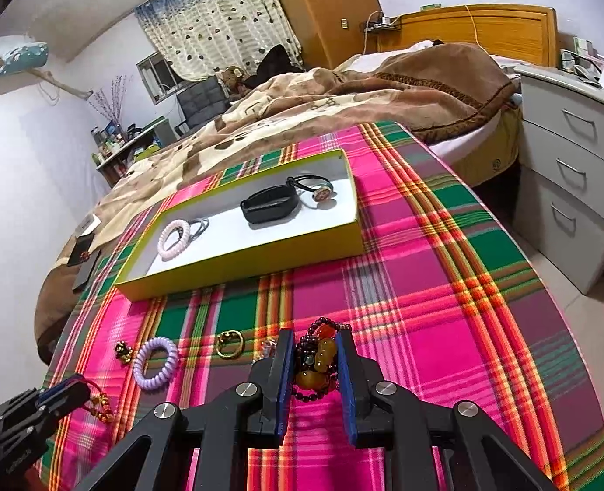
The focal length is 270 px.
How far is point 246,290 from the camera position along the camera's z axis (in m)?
0.226

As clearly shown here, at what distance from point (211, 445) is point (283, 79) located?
160.7 centimetres

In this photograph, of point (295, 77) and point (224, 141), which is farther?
point (295, 77)

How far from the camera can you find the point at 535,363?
3.86 inches

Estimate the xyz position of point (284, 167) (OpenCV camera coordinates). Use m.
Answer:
(-0.023, -0.097, 0.326)

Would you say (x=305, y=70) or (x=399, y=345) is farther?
(x=305, y=70)

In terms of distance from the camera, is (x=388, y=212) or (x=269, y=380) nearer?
(x=269, y=380)

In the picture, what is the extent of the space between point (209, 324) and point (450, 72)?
891 mm

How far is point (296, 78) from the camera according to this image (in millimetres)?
1256

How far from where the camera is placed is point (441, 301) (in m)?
0.155

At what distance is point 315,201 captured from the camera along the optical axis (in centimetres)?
28.0

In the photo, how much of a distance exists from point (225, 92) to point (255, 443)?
2.768 metres

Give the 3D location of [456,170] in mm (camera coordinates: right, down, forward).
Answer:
(396, -204, 598)

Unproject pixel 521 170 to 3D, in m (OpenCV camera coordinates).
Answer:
(0.671, -0.255, 0.605)

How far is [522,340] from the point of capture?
0.112 meters

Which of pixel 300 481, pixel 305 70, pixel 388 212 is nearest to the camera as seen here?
pixel 300 481

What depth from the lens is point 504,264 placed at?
0.154 meters

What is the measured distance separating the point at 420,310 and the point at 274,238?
15.8 cm

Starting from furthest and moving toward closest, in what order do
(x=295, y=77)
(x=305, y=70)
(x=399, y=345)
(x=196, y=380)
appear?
(x=305, y=70), (x=295, y=77), (x=196, y=380), (x=399, y=345)

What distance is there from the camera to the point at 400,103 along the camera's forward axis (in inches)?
27.85

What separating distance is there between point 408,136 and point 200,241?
329 millimetres

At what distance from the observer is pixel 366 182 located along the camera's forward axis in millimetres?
293

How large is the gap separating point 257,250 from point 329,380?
13.0cm
